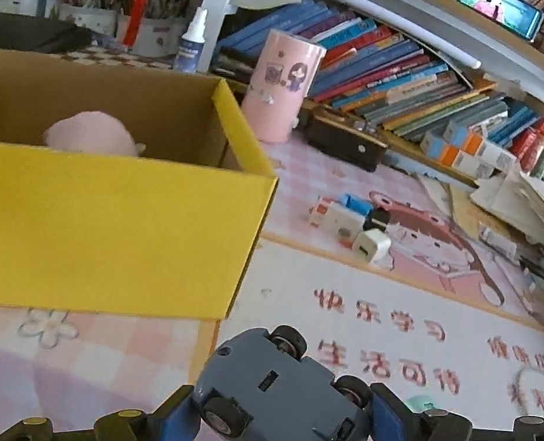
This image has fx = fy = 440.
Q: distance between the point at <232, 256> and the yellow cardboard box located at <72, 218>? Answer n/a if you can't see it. It comes to 10.2 cm.
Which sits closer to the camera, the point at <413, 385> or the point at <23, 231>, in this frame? The point at <23, 231> is in front.
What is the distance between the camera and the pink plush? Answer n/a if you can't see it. The pink plush sits about 31.8 cm away.
